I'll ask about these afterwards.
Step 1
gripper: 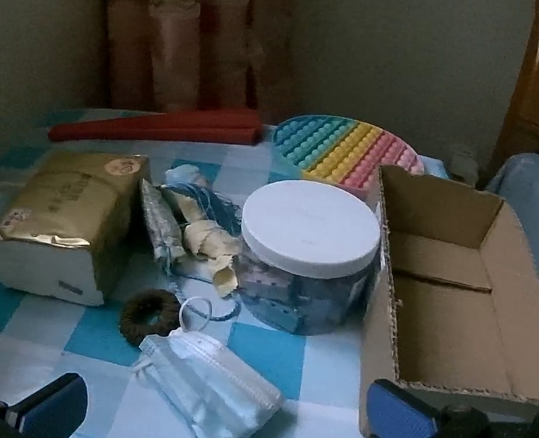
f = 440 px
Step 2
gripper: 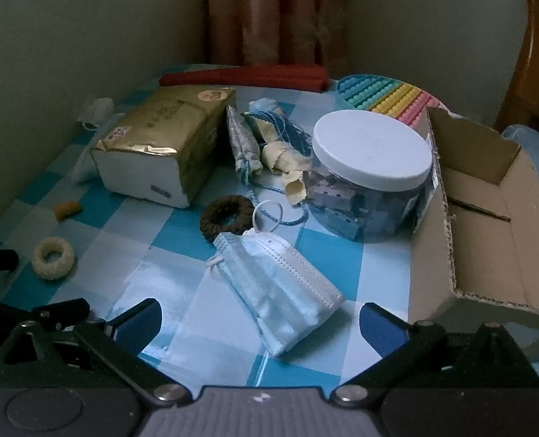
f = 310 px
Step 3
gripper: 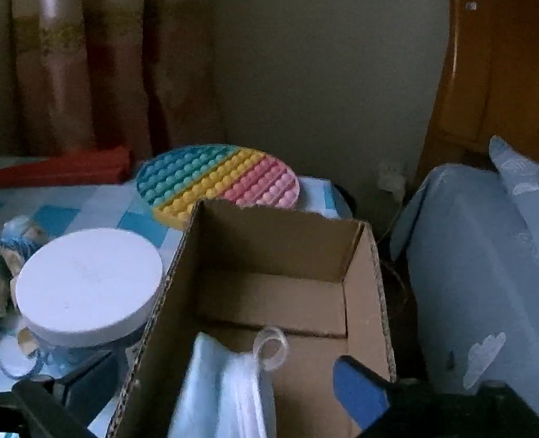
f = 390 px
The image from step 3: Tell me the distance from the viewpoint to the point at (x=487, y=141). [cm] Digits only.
90.8
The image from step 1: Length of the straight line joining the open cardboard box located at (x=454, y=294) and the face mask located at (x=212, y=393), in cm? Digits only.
23.2
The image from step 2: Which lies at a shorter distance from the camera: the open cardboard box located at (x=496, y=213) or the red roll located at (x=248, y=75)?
open cardboard box
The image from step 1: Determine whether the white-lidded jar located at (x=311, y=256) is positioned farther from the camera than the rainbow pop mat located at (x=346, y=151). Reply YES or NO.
NO
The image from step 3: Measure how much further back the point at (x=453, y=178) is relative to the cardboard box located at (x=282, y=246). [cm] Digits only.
56.0
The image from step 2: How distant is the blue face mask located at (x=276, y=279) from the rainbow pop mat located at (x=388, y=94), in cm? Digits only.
38.6
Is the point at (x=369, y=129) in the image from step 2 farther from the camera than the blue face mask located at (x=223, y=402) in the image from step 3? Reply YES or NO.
YES
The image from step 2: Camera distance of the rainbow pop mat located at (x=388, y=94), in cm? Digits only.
43.1
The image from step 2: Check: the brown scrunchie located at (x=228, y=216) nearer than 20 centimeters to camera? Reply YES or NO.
NO
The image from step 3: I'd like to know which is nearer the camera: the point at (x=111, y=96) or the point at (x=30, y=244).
point at (x=30, y=244)
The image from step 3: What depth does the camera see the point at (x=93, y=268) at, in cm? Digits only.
22.0
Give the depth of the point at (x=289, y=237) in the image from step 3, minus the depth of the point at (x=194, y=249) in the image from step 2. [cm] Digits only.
7.5
